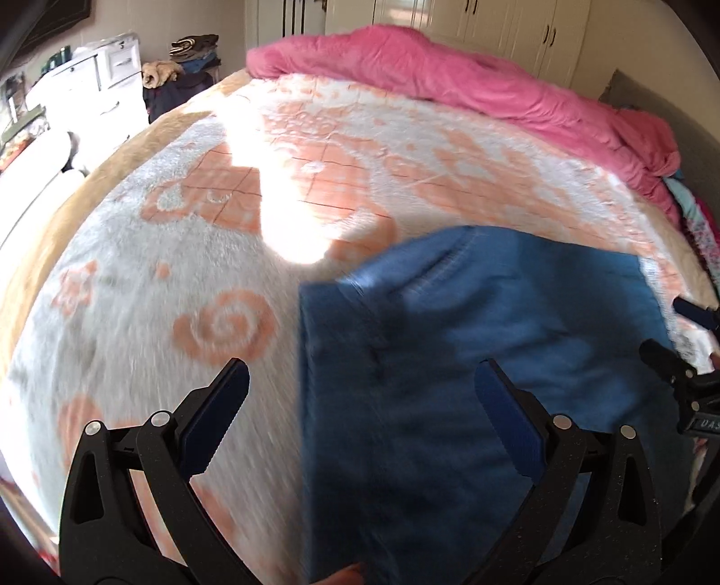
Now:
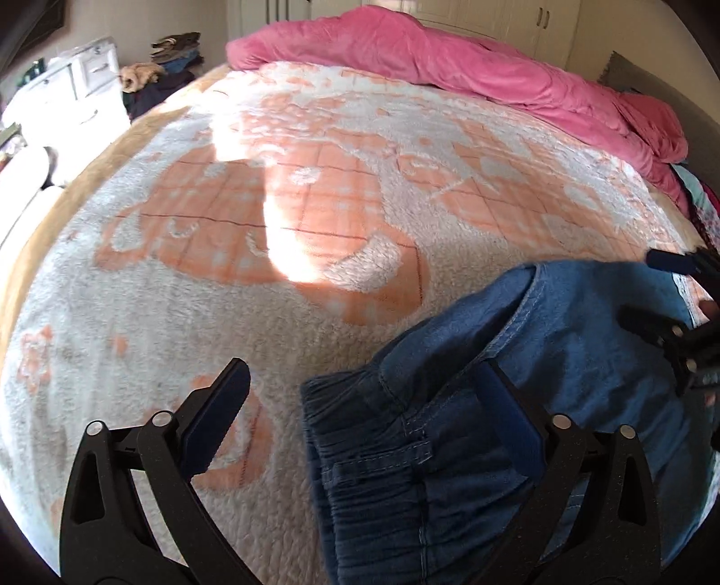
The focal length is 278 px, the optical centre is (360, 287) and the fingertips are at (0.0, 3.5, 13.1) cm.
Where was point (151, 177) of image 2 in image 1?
[187, 160]
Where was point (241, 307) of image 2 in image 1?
[262, 247]
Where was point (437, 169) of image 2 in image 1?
[416, 167]
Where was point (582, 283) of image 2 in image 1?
[526, 247]
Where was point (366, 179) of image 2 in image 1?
[359, 172]
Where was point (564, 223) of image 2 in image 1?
[525, 213]
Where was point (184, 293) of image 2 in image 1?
[219, 237]
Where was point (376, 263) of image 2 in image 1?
[359, 225]
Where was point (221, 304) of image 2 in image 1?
[247, 245]
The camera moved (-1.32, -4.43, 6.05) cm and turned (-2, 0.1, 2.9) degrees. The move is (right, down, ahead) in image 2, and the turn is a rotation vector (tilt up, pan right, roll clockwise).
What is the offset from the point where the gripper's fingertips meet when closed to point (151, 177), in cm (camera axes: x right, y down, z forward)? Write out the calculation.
Same point in image 1: (187, 160)
Lens distortion: too large to triangulate
Depth ≈ 20.2 cm
Right of the camera ≈ -20.8 cm
Down from the camera ≈ -10.9 cm
Offset = (right, down, depth) - fingertips = (-20.8, -10.9, 20.2) - (0.0, 3.5, 13.1) = (-20.8, -14.4, 7.1) cm
Would the fingertips close on that exact spot? no
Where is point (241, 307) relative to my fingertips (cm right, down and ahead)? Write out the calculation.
Same point in image 1: (262, 247)
Lens distortion: small
With the camera's turn undone = (262, 247) rotated by (2, -0.1, -2.9) degrees = (259, 242)
Parallax in y = 242 - 307 = -65 px
Pixels from centre = 242 - 287 = -45 px
Depth = (focal length · move down - pixels from centre · move ahead) / parallax = (278 · (-4.43) - (-45) · 6.05) / (-65) = (-1231.54 - (-272.25)) / (-65) = -959.29 / (-65) = 14.8 cm
Right of the camera ≈ -6.7 cm
Down from the camera ≈ 1.2 cm
Offset = (right, down, depth) - fingertips = (-6.7, 1.2, 14.8) - (0.0, 3.5, 13.1) = (-6.7, -2.3, 1.7) cm
Would the fingertips close on that exact spot? no
